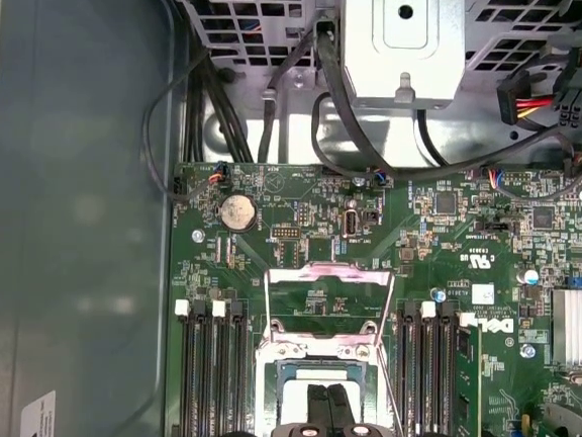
Q: What's the 3D distance the green board @ (465, 228) to pixel (377, 68)?
A: distance from the green board @ (465, 228) to pixel (377, 68) is roughly 121 mm
Q: What's the 3D distance pixel (66, 331) to pixel (147, 413)?
A: distance from pixel (66, 331) to pixel (147, 413) is roughly 99 mm
Q: What's the 3D distance pixel (389, 123) to pixel (427, 299)?
A: distance from pixel (389, 123) to pixel (427, 299) is roughly 112 mm
Q: What's the 3D distance pixel (7, 426) to pixel (542, 274)?
A: distance from pixel (7, 426) to pixel (542, 274) is roughly 258 mm
Q: What depth does the camera see the green board @ (465, 228) at?
A: Seen from the camera, the green board @ (465, 228) lies at a depth of 233 mm.
Q: What's the depth to pixel (389, 123)?
A: In this image, the depth of pixel (389, 123) is roughly 255 mm.
Q: Of the two, pixel (147, 413) and pixel (377, 68), which one is farther back?
A: Between pixel (147, 413) and pixel (377, 68), the more distant from the lens is pixel (147, 413).
